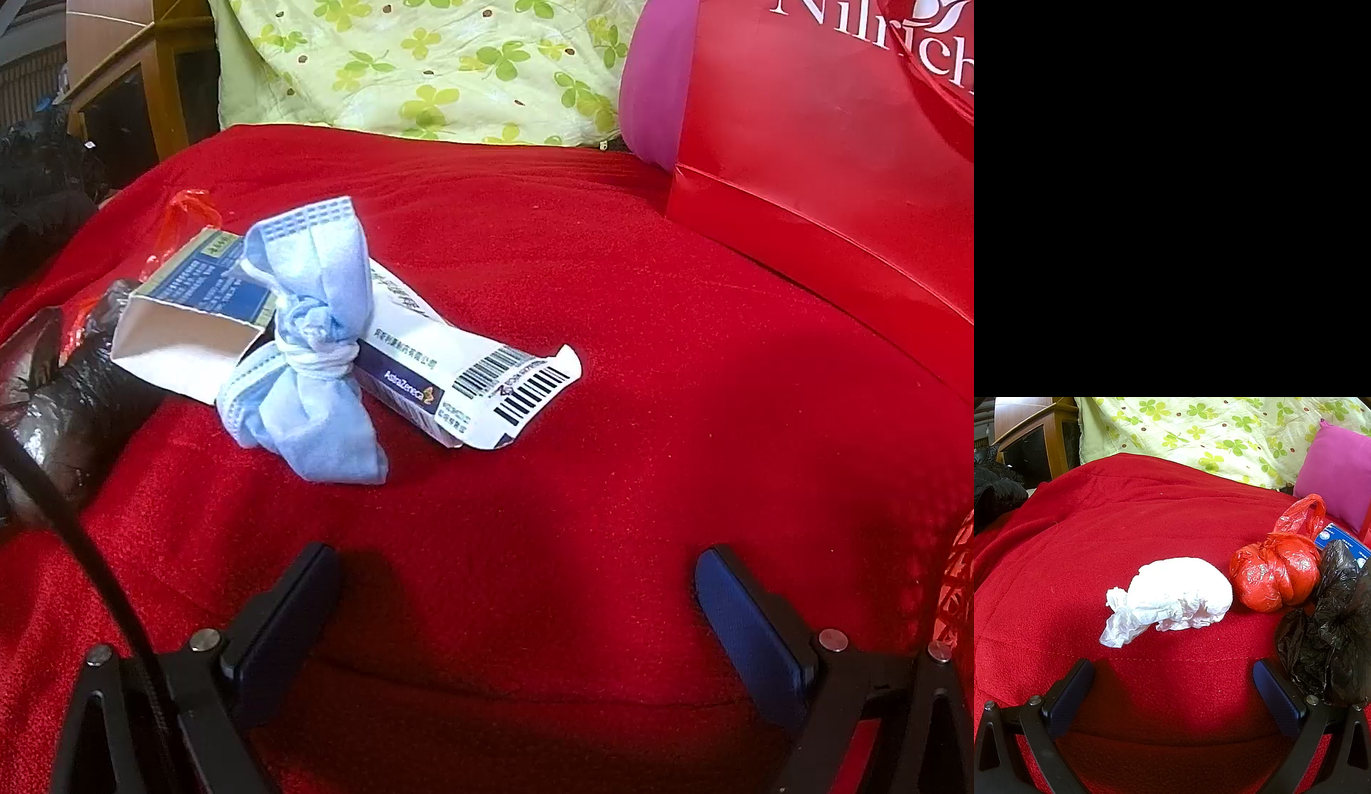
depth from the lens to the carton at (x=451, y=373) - 12 cm
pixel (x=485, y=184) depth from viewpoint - 34 cm
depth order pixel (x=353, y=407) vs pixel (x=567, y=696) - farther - pixel (x=353, y=407)
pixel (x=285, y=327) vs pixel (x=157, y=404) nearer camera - pixel (x=285, y=327)
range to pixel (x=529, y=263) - 22 cm
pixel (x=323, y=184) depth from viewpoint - 43 cm
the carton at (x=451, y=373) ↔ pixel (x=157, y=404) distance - 14 cm
